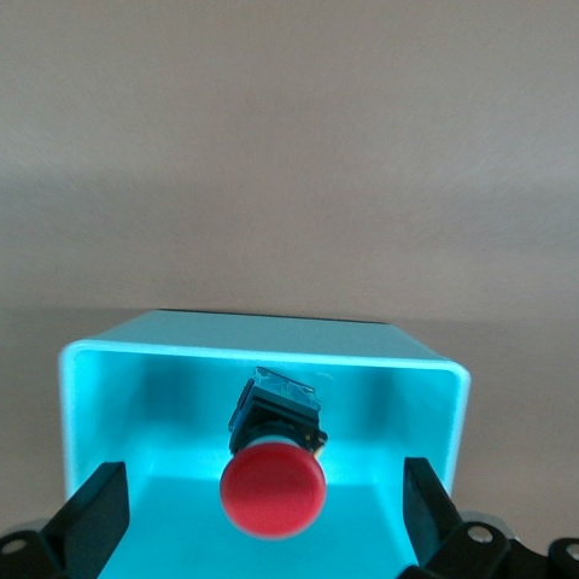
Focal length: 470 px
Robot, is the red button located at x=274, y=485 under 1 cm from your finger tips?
no
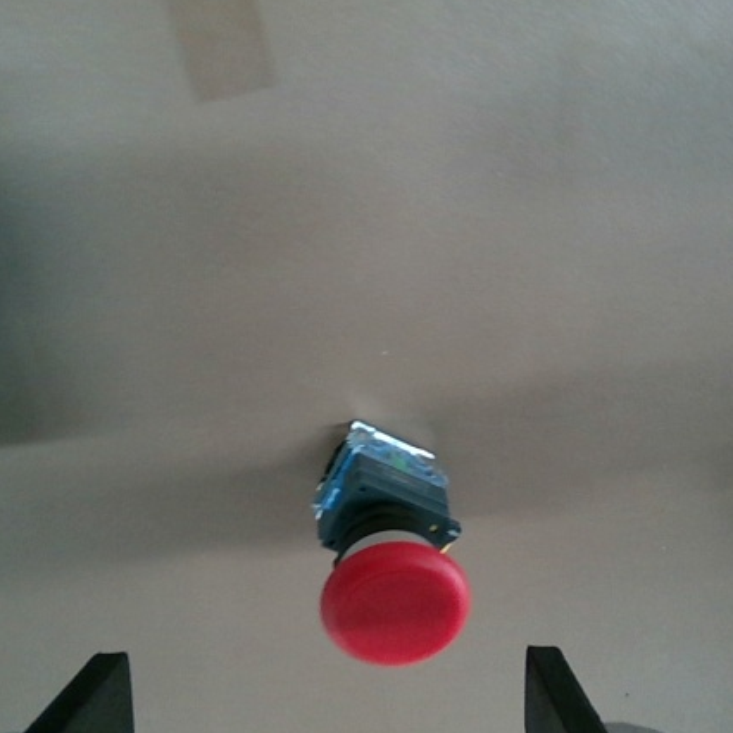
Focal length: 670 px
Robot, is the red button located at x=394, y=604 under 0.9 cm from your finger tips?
no
